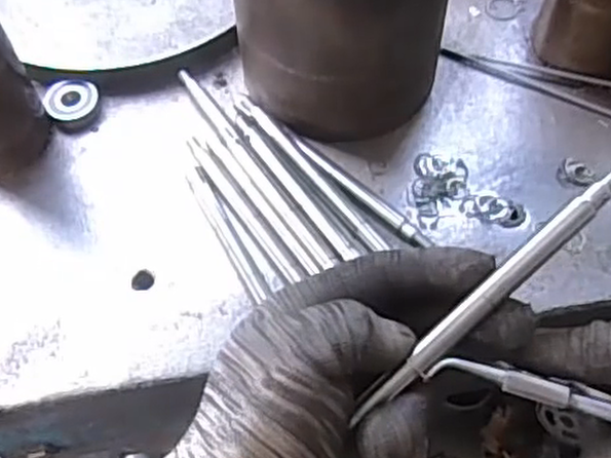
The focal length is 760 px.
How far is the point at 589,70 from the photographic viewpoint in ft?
1.67

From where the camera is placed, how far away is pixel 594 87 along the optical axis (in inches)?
20.22

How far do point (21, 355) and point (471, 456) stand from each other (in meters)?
0.48

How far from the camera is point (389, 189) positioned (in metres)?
0.48

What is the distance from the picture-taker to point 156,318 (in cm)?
43.9

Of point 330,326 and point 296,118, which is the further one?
point 296,118

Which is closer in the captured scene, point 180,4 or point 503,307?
point 503,307

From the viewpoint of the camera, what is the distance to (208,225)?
462 mm

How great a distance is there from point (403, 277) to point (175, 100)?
261mm

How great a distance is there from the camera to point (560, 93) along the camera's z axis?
0.51m

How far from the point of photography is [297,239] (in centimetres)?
44.5

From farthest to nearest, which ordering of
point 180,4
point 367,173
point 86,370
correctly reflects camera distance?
point 180,4 > point 367,173 > point 86,370

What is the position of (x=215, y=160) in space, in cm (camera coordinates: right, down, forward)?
(-5.7, -4.3, 48.1)

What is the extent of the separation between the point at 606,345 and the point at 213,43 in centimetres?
33.9

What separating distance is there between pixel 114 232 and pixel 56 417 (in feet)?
0.37

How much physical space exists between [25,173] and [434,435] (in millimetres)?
464

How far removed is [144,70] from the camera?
517 mm

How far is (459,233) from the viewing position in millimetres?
462

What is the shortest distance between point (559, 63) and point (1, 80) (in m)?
0.36

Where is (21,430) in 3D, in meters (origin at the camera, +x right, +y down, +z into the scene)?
(-0.167, 0.118, 0.446)

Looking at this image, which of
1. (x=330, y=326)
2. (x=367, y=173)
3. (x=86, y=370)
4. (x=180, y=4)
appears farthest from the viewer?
(x=180, y=4)

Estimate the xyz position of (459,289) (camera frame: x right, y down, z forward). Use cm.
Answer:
(6.3, 2.5, 31.4)

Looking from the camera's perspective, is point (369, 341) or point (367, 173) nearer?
point (369, 341)
